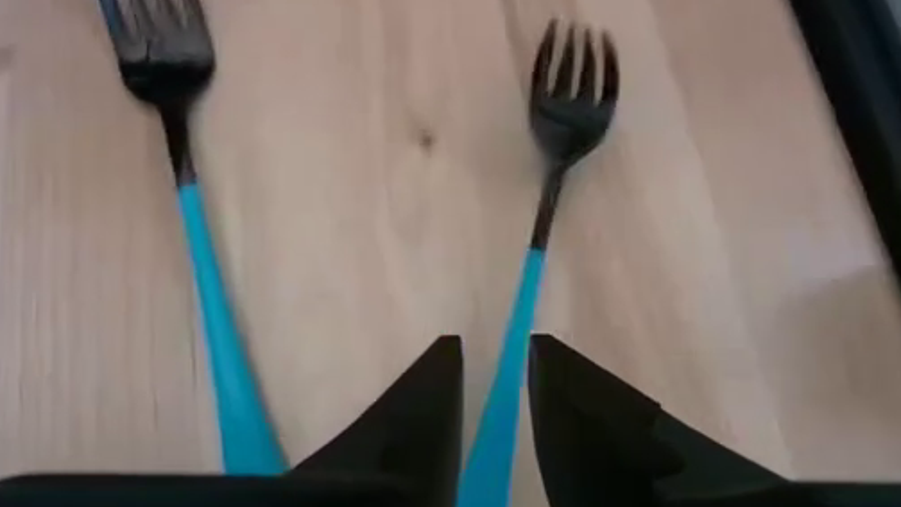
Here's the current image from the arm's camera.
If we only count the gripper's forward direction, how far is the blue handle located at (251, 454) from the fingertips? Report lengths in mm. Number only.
12

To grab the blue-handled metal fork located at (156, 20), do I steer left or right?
left

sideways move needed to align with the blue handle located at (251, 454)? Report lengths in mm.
left 53

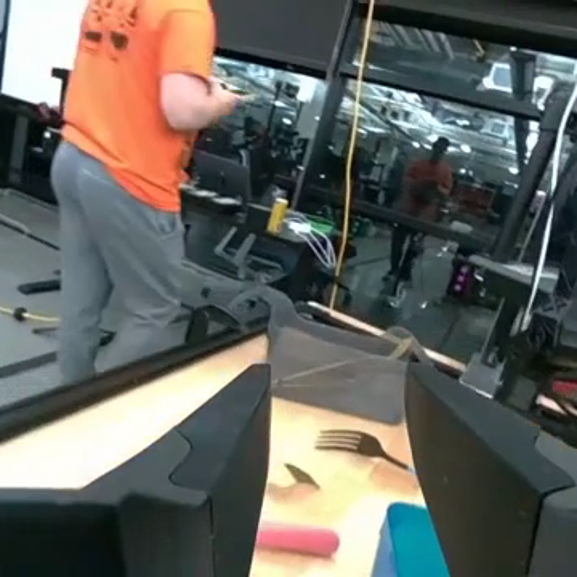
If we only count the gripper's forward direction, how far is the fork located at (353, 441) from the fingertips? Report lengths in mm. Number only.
352

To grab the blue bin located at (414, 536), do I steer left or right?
right

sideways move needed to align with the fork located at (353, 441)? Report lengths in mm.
right 55

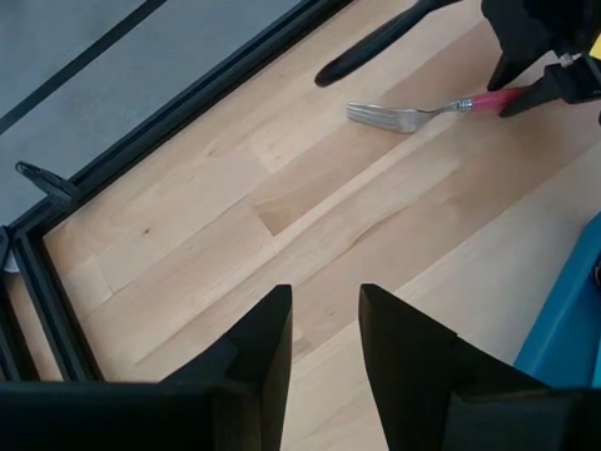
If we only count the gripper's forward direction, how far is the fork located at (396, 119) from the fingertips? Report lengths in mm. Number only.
262

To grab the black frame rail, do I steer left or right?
left

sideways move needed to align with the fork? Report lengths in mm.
right 83

